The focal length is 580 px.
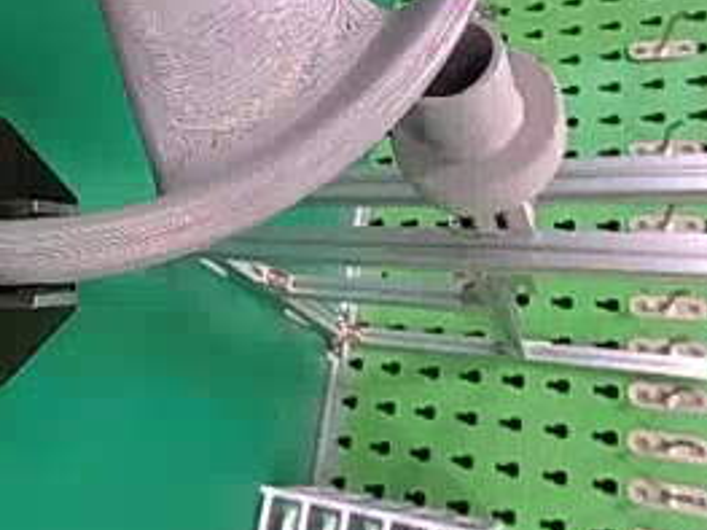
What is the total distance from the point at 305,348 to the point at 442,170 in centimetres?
48.8

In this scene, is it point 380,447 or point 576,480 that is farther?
point 380,447

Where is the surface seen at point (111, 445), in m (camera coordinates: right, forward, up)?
(-0.178, 0.414, -0.132)

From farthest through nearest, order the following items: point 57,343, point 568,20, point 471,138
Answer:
point 568,20 > point 57,343 > point 471,138

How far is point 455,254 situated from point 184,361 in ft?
0.866

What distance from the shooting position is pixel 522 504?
0.688 metres

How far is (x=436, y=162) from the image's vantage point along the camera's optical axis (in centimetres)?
25.5

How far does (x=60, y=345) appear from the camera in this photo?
0.367 meters

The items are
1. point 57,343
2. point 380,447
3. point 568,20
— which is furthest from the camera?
point 568,20

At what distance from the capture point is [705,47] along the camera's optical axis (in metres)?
0.815

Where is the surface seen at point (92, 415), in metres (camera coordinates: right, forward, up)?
(-0.184, 0.396, -0.106)

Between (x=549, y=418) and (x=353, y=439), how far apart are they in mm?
247

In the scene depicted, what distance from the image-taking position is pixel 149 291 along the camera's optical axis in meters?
0.442

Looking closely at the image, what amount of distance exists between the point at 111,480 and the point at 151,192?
0.710ft

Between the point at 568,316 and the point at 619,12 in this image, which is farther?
the point at 619,12

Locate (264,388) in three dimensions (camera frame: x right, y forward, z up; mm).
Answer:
(-96, 620, -133)

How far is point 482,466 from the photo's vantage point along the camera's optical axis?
2.348ft

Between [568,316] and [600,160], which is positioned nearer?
[600,160]

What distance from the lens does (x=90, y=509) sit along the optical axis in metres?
0.398

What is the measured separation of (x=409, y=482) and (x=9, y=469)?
19.71 inches

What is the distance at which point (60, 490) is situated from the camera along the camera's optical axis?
0.373 meters

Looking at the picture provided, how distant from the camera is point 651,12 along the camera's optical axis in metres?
0.852

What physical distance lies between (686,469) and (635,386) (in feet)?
0.320
